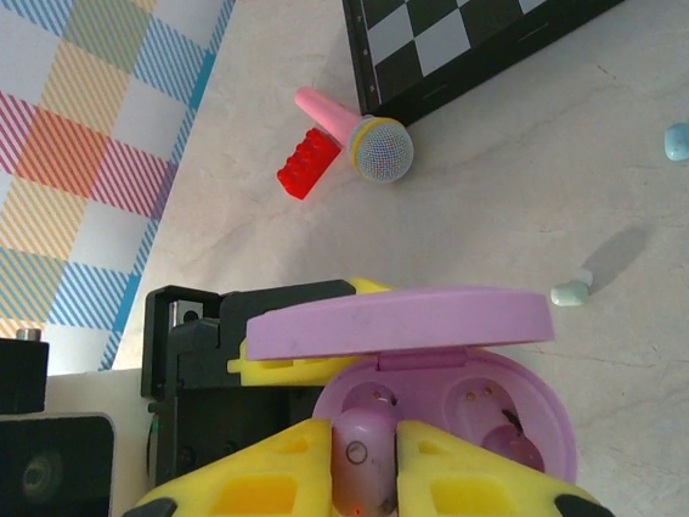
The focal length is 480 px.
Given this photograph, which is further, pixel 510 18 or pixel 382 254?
pixel 382 254

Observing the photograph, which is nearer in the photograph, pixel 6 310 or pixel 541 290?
pixel 541 290

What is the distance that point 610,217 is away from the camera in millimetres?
292

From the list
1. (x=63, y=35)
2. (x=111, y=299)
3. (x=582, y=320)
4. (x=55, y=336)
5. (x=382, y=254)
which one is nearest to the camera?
(x=582, y=320)

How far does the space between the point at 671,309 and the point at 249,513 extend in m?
0.273

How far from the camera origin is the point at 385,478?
0.082 metres

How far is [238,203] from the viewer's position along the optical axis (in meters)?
0.548

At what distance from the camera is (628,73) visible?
30.5cm

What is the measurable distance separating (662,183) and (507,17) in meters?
0.151

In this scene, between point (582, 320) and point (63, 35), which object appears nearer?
point (582, 320)

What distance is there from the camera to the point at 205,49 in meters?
0.715

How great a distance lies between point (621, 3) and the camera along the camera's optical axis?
31.8 centimetres

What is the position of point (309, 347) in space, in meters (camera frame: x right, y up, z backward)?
(-0.006, -0.015, -0.079)

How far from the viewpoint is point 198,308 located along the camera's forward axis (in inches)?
6.10

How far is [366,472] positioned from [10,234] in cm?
65.5

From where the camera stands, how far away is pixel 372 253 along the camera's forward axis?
0.407 metres

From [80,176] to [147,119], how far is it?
12.1 cm

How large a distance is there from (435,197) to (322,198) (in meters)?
0.125

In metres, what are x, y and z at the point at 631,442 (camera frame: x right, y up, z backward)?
(0.160, -0.102, -0.257)

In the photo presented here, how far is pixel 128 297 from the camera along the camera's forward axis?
0.709 meters

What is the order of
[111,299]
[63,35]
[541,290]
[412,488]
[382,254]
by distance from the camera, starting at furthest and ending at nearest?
[111,299] > [63,35] > [382,254] > [541,290] > [412,488]

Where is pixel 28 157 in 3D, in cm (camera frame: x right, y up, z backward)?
(-38.2, 12.2, -58.5)

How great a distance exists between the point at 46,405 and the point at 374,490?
3.29 inches
